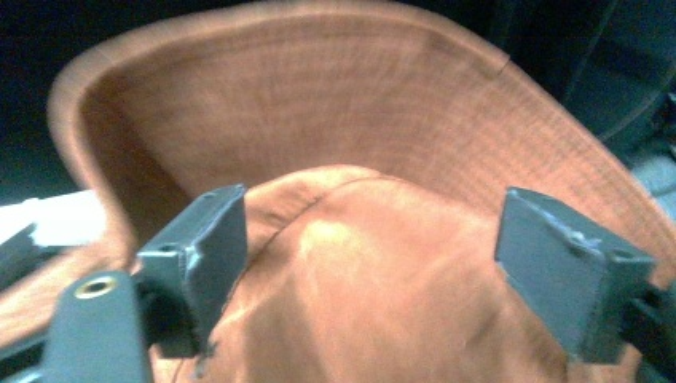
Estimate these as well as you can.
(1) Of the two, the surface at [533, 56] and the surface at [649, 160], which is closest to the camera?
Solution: surface at [533, 56]
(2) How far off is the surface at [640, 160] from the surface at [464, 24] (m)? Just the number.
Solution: 0.95
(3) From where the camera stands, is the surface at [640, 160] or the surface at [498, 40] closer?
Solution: surface at [498, 40]
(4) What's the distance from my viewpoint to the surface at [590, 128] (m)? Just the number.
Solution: 1.26
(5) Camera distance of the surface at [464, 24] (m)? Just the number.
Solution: 1.16
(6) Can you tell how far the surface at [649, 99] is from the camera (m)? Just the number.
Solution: 1.10
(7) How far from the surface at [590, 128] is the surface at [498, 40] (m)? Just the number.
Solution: 0.48
